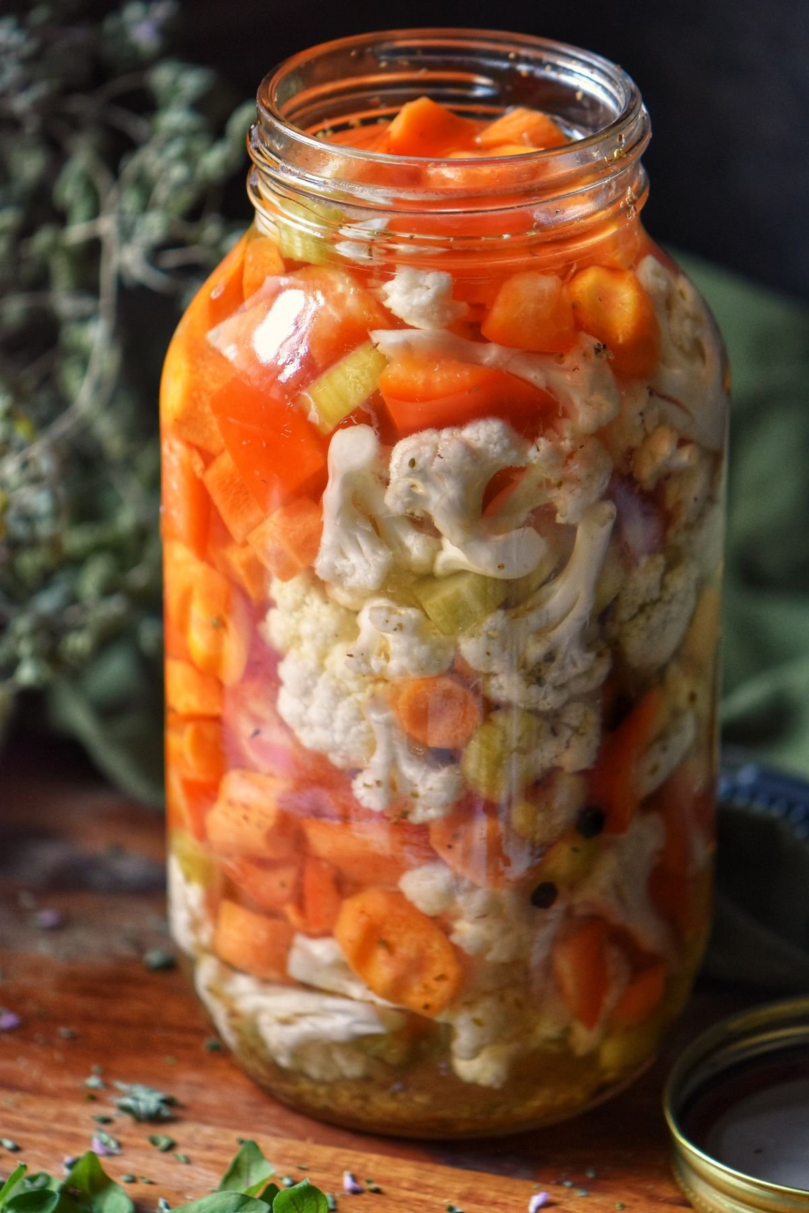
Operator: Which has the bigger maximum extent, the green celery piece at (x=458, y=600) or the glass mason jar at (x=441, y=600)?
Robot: the glass mason jar
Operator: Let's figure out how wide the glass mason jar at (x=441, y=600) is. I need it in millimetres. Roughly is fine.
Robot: about 111mm
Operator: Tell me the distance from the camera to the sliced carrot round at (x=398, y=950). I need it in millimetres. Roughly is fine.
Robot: about 516mm
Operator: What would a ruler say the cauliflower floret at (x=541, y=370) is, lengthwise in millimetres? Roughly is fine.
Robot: about 49mm
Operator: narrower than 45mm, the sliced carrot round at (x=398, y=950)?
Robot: yes
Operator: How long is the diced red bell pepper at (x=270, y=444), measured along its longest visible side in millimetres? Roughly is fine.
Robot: about 27mm
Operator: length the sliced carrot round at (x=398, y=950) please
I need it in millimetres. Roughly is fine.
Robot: about 30mm
